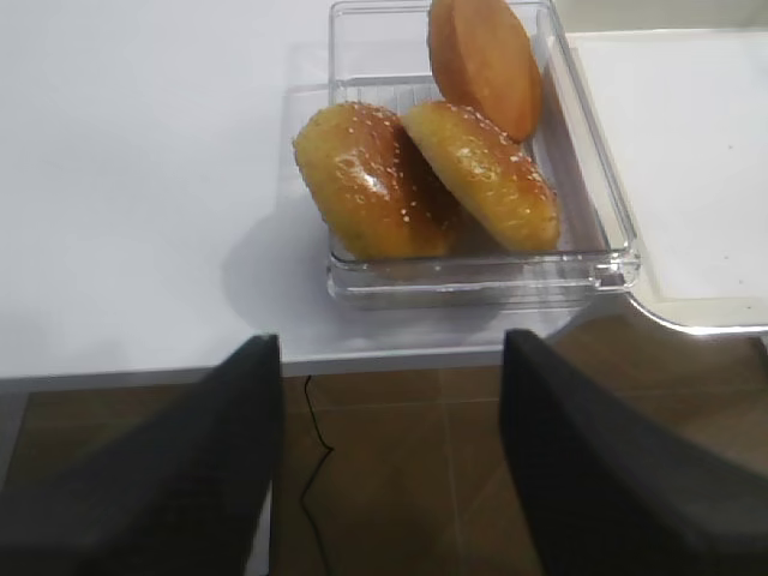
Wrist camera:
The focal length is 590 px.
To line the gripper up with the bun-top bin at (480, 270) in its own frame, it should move 43 millimeters to the right and 29 millimeters down.
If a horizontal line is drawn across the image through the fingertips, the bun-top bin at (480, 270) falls above it.
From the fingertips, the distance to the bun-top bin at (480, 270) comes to 148 millimeters.
